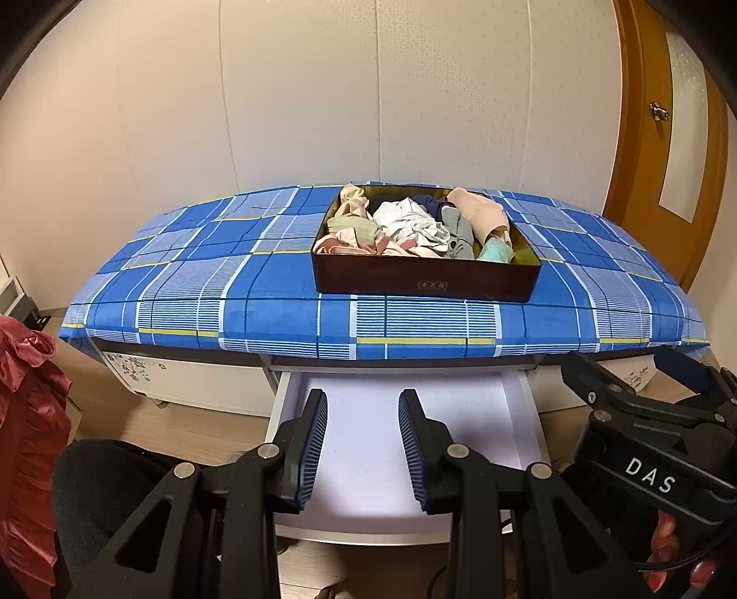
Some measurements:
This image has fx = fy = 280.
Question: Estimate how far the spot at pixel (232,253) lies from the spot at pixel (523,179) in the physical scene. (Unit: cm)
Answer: approx. 77.9 cm

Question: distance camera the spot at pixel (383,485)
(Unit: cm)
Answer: approx. 40.8 cm

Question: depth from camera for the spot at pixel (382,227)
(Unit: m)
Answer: approx. 0.389 m

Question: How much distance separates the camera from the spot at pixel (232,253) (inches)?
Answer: approx. 17.9 in

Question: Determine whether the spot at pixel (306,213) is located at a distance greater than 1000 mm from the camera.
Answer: no

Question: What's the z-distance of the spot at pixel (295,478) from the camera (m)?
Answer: approx. 0.070 m

